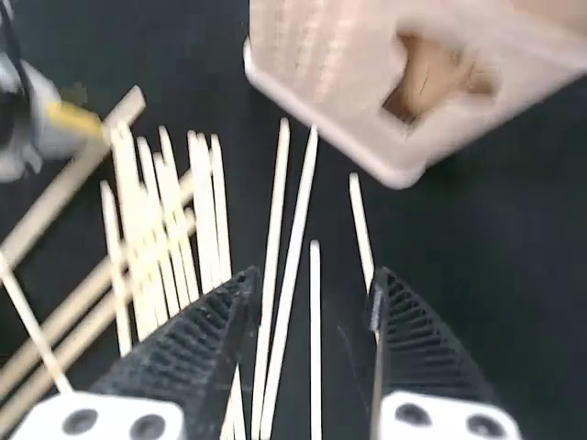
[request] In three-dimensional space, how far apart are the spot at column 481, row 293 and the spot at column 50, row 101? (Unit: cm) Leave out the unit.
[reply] 27.9
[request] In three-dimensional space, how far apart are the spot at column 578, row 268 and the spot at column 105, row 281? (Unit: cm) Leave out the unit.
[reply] 30.5
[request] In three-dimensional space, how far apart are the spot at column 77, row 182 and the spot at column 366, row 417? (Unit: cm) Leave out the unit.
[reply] 22.6
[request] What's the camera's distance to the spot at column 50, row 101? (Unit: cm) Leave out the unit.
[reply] 22.1
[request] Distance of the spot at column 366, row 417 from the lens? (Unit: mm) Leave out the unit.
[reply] 254
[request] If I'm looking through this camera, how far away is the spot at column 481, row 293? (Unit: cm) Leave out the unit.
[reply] 27.1
